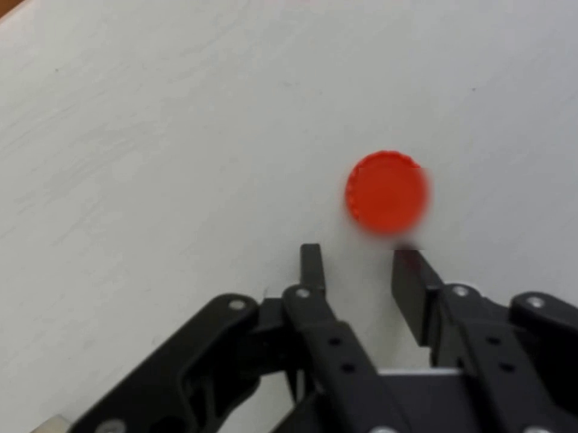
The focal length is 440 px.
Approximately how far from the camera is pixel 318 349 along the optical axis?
0.095 meters

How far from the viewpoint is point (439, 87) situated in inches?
7.01

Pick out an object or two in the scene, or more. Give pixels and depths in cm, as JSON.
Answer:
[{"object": "red game disc", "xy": [386, 192], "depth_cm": 17.2}]

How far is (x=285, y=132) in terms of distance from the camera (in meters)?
0.173

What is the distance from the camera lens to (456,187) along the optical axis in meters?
0.178

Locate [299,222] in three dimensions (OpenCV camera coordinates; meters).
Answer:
(0.004, 0.002, 0.173)

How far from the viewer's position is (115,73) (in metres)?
0.169

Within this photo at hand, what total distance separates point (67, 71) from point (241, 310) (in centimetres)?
11.9

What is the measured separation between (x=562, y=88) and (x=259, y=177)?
0.421ft

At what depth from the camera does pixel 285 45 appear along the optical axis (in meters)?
0.174

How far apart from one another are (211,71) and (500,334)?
134 millimetres

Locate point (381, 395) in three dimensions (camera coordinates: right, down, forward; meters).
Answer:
(0.016, 0.032, 0.079)

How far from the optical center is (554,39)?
7.15 inches

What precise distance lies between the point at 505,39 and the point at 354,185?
0.086 m

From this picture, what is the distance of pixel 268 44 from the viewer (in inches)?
6.82
